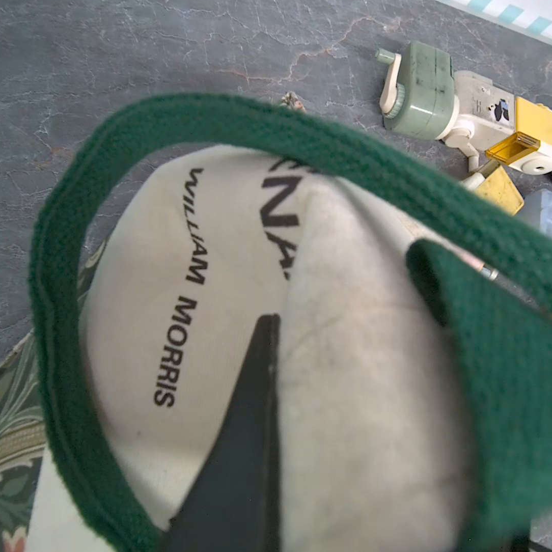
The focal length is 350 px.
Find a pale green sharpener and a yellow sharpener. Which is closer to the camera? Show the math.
Pale green sharpener: pixel (423, 109), depth ≈ 36.6 cm
Yellow sharpener: pixel (528, 149), depth ≈ 42.3 cm
Compare the depths: 36.6 < 42.3
Answer: pale green sharpener
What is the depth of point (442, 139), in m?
0.415
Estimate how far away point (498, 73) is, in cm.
50.4
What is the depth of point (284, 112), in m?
0.093
